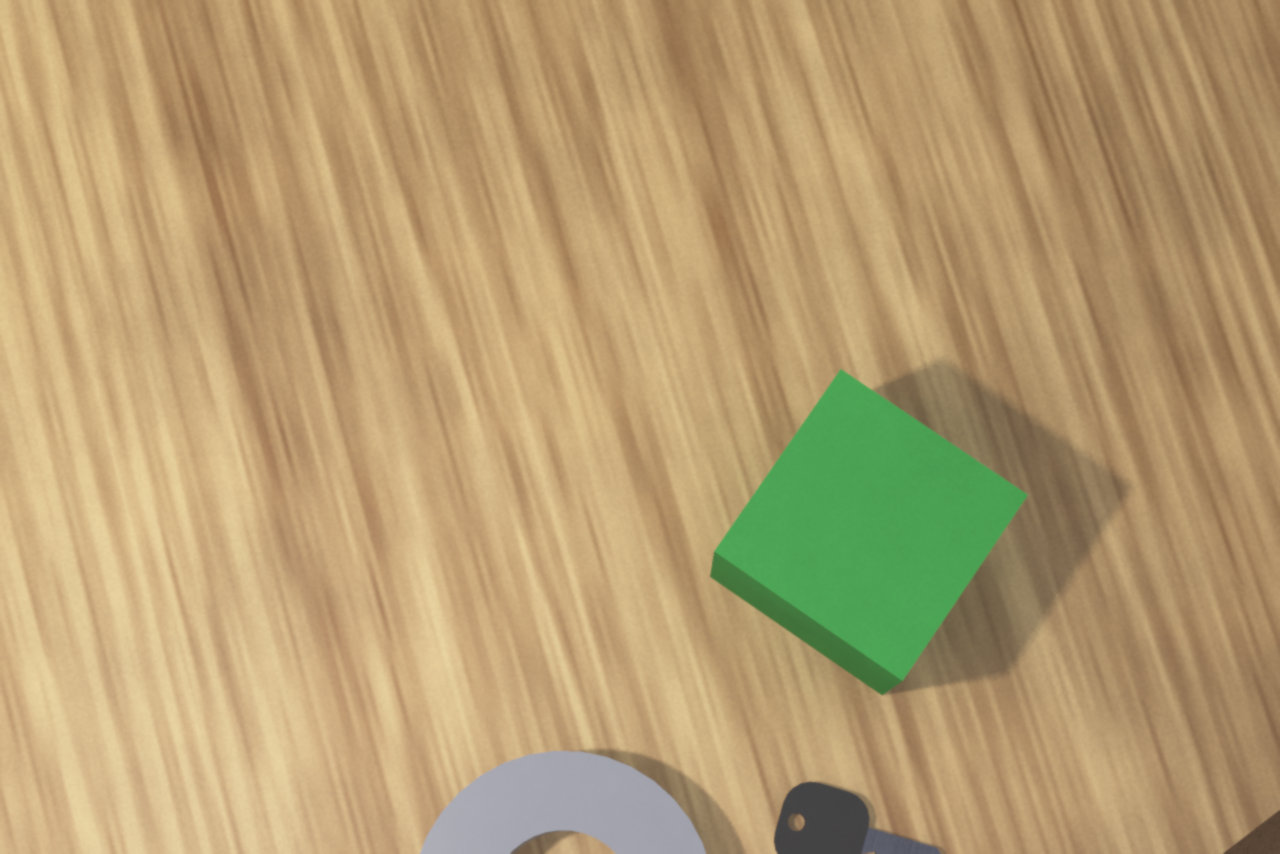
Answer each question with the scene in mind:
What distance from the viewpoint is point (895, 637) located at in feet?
1.631

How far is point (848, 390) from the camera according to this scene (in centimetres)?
50.7

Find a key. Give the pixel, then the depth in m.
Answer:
(835,825), 0.534 m

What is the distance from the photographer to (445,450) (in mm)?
554

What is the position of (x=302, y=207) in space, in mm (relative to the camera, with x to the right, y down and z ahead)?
(-80, -52, 565)

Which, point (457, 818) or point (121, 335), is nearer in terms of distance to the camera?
point (457, 818)

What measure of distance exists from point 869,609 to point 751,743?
5.9cm

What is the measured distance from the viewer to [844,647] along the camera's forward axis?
50.7cm

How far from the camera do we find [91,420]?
0.556 metres

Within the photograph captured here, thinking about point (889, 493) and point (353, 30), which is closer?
point (889, 493)

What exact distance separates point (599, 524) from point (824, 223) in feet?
0.294

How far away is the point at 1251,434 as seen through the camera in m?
0.552

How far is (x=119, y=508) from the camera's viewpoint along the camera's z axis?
552mm

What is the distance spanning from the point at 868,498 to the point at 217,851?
170mm

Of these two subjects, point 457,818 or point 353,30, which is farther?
point 353,30

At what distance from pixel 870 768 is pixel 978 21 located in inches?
7.11

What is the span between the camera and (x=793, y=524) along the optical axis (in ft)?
1.646

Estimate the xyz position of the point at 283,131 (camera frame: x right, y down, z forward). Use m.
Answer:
(-0.085, -0.071, 0.568)
